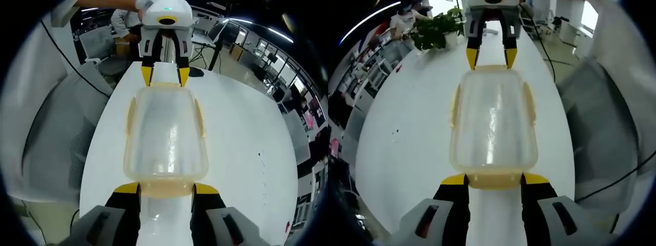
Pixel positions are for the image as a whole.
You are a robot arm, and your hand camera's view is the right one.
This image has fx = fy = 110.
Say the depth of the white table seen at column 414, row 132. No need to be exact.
30 cm
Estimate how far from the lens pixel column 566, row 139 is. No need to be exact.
25 cm
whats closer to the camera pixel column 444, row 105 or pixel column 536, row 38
pixel column 444, row 105
